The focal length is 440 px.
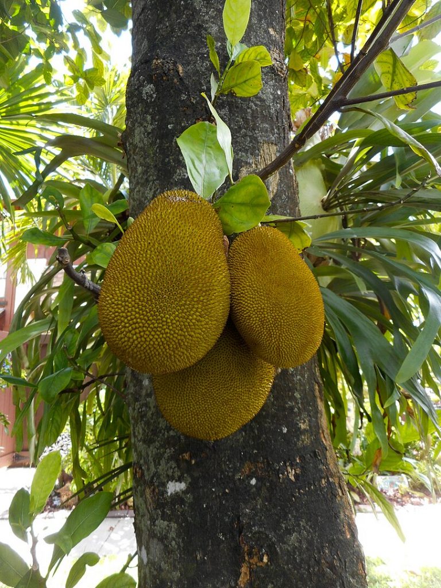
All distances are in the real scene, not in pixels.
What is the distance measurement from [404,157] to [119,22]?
62cm

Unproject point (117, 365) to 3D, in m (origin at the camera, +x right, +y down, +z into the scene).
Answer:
(-0.26, 0.18, 1.09)

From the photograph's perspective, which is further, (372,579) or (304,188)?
(372,579)

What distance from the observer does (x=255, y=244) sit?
44cm

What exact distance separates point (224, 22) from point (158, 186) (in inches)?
7.4

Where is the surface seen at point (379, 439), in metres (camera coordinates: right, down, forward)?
(0.24, 0.22, 0.65)

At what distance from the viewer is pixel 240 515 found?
0.42 metres

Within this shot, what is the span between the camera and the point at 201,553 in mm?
415

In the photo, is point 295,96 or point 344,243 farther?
point 295,96

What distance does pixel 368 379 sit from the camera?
0.66 meters

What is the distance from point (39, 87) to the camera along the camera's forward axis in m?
1.72

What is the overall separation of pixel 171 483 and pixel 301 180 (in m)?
0.72

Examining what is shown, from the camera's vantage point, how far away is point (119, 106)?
230cm

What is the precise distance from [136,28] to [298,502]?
0.67m

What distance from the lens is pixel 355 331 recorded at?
0.70 m

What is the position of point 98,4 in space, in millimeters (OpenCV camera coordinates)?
(-256, -607, 912)

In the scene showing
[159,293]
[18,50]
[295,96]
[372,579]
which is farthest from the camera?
[372,579]

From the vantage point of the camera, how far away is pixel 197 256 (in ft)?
1.24

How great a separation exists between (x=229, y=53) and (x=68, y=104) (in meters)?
1.90

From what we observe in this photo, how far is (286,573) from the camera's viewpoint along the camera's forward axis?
405mm

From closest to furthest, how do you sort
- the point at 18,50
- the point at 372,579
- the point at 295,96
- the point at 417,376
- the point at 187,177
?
the point at 187,177
the point at 417,376
the point at 18,50
the point at 295,96
the point at 372,579

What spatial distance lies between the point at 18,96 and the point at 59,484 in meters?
2.76

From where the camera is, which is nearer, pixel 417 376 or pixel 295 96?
pixel 417 376
